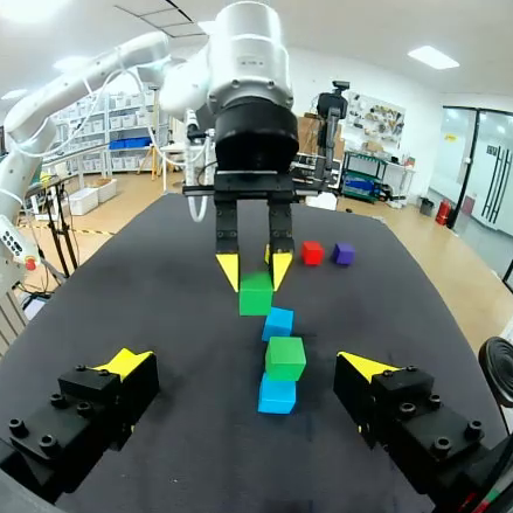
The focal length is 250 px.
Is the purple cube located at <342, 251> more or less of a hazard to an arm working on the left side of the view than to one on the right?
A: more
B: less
B
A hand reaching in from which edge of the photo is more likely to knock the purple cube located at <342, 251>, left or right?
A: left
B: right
B
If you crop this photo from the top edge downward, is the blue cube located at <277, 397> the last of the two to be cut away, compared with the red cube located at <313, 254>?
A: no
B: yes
B
